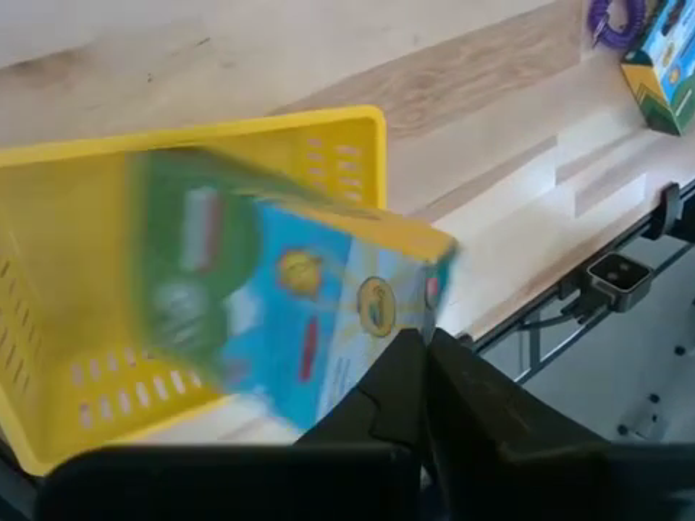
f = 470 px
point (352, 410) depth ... 7 cm.
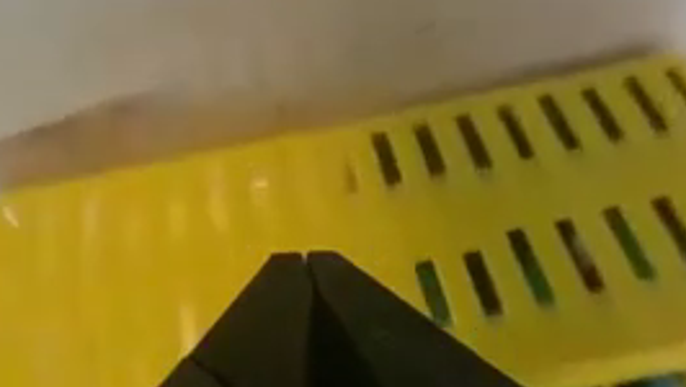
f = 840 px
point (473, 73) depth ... 15 cm.
